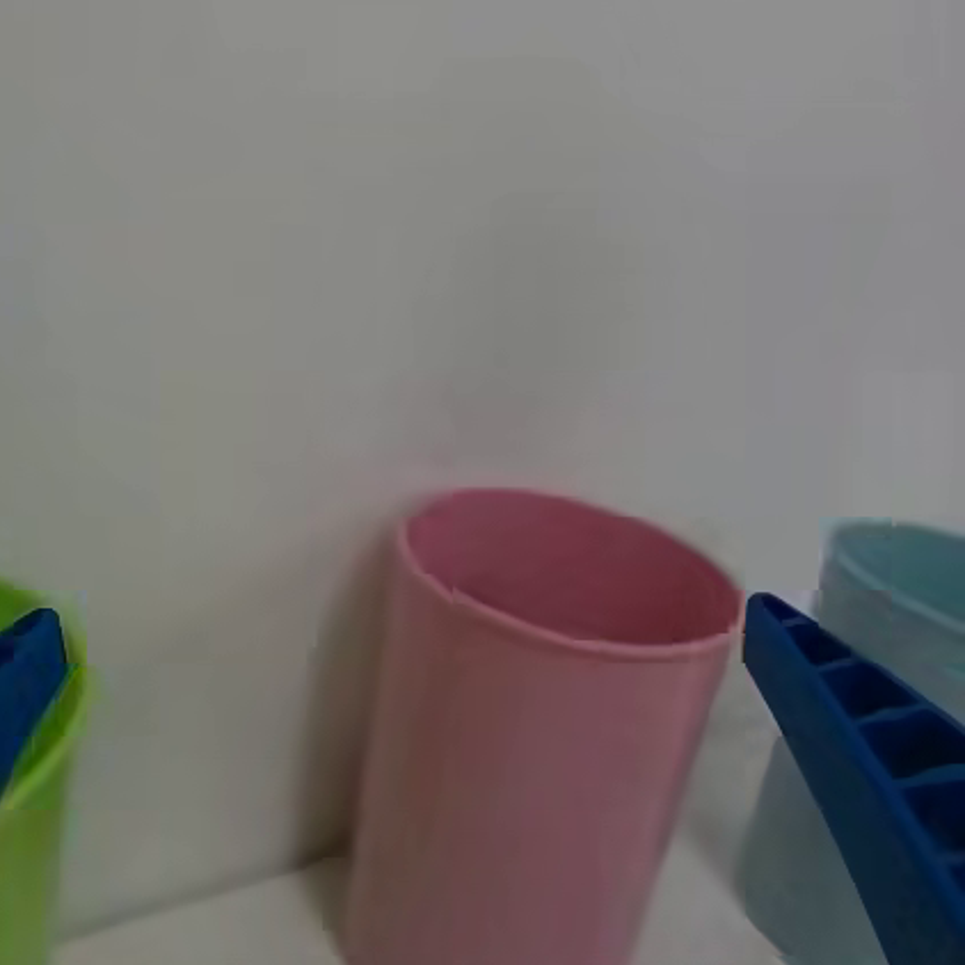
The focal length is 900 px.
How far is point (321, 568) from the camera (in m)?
0.449
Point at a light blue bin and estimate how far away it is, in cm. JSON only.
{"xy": [824, 886], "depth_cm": 46.8}
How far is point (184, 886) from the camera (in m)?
0.458
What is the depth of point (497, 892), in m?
0.374
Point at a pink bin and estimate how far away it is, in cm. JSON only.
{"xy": [520, 783], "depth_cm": 36.0}
